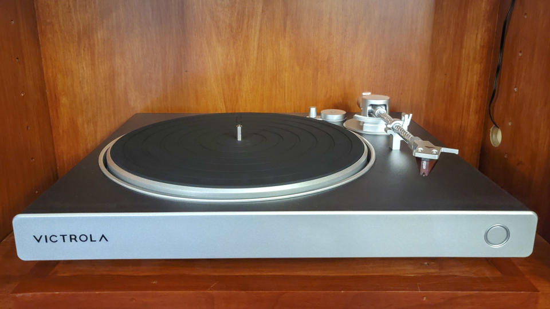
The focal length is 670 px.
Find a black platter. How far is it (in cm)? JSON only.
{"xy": [235, 161], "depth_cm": 71.0}
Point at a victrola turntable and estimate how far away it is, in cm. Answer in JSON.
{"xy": [274, 193], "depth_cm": 64.2}
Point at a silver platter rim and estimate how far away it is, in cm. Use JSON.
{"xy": [234, 193], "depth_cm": 63.5}
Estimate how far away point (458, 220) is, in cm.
62.0
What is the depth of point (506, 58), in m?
0.948
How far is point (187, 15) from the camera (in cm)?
100.9
